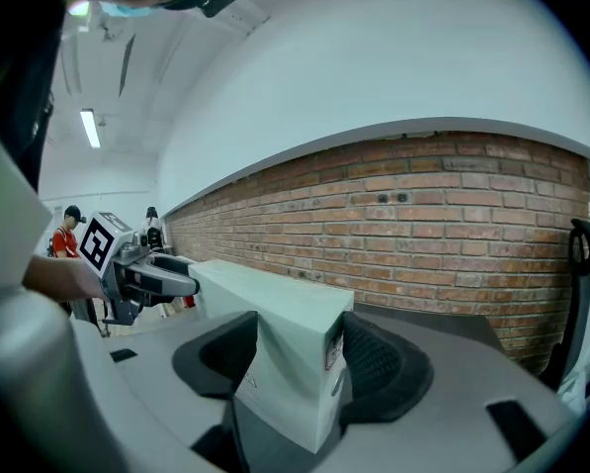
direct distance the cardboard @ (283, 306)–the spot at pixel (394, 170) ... 59.6 centimeters.
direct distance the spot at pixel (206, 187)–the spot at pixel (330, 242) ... 101.6 centimeters.
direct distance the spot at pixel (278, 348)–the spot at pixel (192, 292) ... 14.4 centimeters.
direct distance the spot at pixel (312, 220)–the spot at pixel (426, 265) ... 51.0 centimeters.
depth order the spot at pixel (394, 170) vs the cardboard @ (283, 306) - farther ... The spot at pixel (394, 170).
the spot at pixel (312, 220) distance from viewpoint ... 69.2 centimeters.
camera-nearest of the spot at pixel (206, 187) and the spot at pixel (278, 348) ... The spot at pixel (278, 348).
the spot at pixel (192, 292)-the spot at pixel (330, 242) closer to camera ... The spot at pixel (192, 292).
